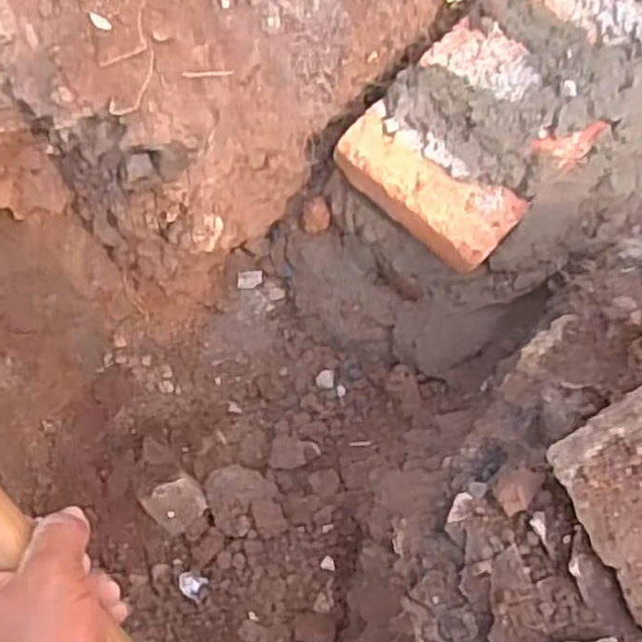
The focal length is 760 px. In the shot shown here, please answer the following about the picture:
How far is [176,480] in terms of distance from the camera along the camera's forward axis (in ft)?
2.433

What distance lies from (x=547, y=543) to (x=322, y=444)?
0.985 ft

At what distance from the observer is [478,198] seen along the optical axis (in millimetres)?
675

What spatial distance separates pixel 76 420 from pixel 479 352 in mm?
449

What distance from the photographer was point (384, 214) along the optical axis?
71.4 cm

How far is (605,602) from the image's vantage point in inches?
19.00

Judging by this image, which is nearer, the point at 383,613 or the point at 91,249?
the point at 383,613

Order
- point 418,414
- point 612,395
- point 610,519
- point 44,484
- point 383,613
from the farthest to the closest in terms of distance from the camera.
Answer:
point 44,484 → point 418,414 → point 383,613 → point 612,395 → point 610,519

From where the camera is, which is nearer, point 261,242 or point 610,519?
point 610,519

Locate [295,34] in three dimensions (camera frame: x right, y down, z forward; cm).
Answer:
(-2.3, -23.1, 64.6)

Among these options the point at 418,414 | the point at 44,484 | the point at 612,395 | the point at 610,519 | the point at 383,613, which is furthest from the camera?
the point at 44,484

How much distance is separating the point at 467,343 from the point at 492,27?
0.924 ft

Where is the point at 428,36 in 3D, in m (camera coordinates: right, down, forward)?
(0.097, -0.259, 0.739)

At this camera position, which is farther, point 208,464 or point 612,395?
point 208,464

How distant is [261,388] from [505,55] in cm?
38.9

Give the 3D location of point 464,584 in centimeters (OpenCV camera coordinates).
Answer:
(10.0, 18.5, 52.1)

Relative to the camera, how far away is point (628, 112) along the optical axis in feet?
2.351

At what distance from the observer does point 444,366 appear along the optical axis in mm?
740

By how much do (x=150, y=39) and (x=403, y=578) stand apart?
1.451 ft

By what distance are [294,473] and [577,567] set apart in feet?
1.073

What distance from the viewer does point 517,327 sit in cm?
73.7

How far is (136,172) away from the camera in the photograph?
59.6 centimetres

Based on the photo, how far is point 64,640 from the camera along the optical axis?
0.334 meters
